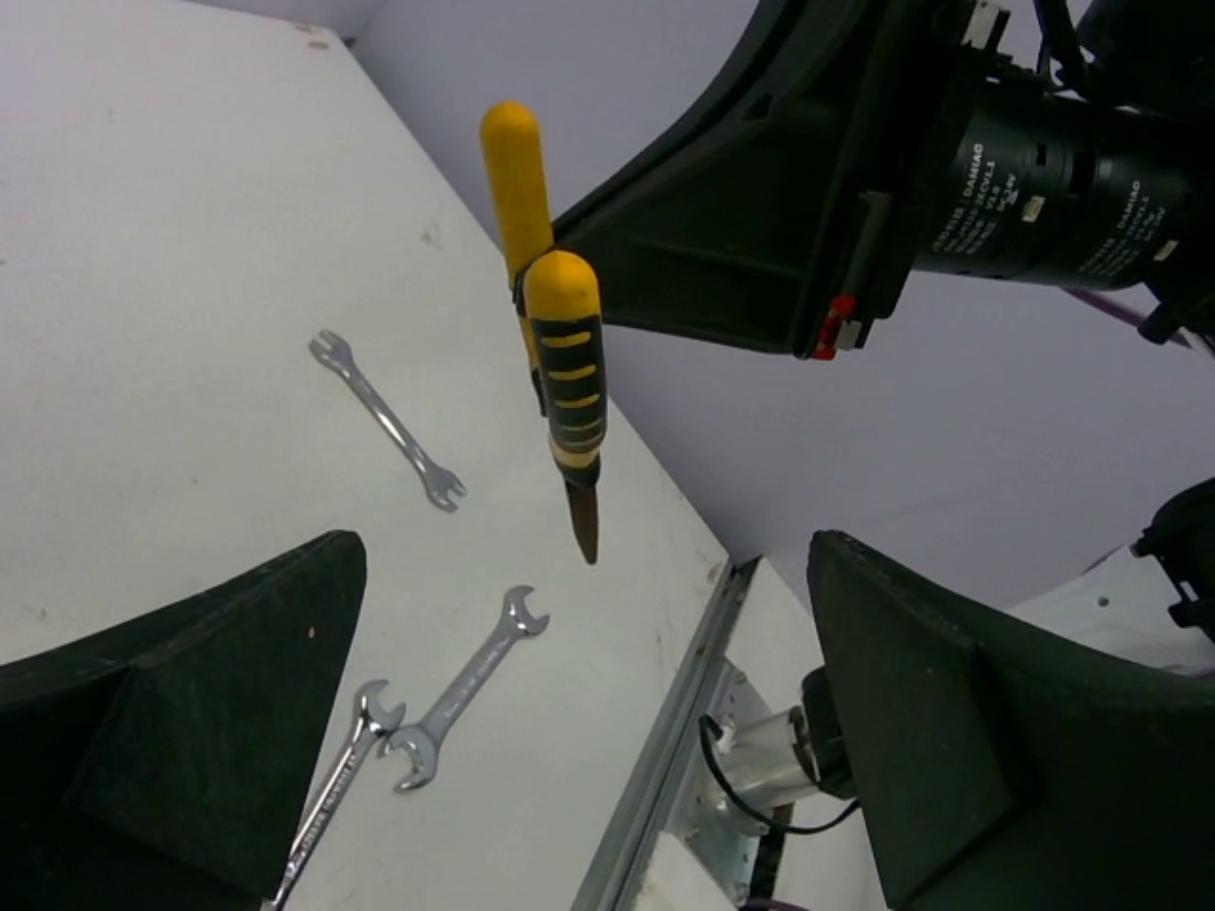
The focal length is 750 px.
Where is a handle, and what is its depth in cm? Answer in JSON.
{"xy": [559, 283], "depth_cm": 14.3}
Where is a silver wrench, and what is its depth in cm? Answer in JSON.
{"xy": [331, 350], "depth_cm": 52.5}
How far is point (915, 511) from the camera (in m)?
0.785
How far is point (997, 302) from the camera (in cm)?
68.8
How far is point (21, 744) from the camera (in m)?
0.064
